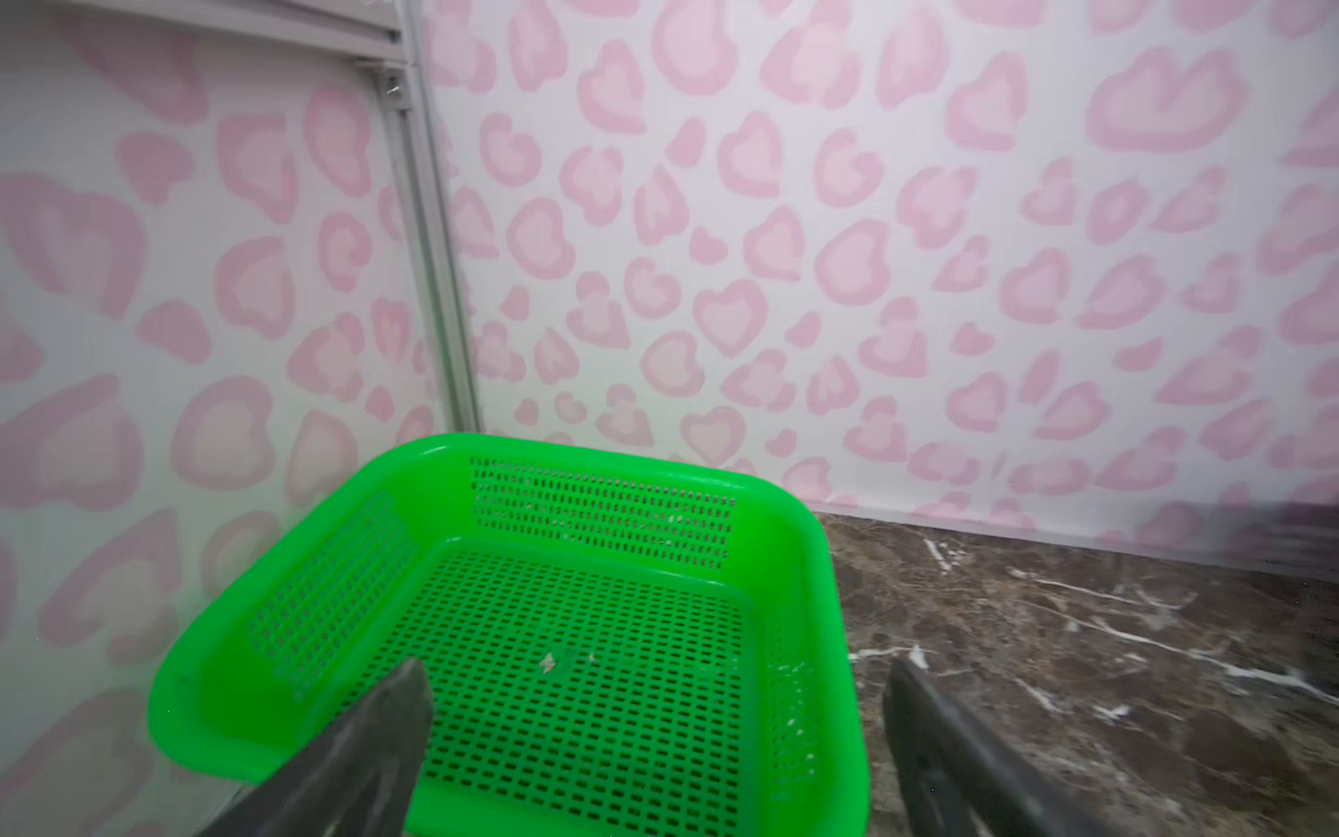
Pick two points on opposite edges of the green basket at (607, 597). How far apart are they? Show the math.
Real size: about 37.9 cm
Edge pixels: (183, 635), (844, 635)
Size in the image = 844 - 183 = 661 px
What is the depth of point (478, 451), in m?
0.429
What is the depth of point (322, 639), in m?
0.335
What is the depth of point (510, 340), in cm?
52.1
